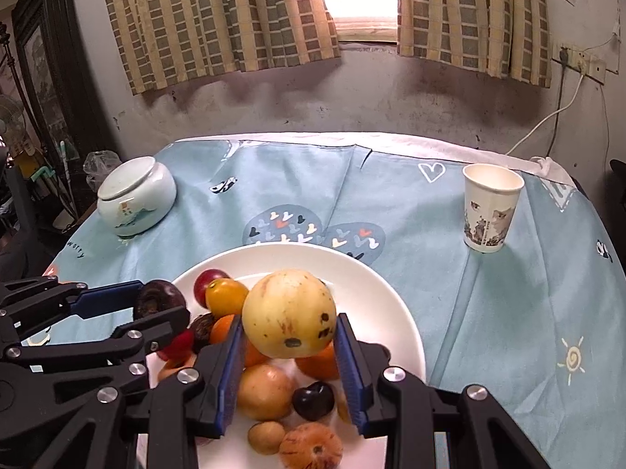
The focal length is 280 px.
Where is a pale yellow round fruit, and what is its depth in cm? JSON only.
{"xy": [289, 313], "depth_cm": 10.0}
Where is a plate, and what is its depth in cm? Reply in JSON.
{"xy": [389, 299], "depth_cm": 22.4}
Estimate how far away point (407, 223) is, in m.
0.311
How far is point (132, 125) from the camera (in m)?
1.200
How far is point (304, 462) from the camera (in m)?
0.138
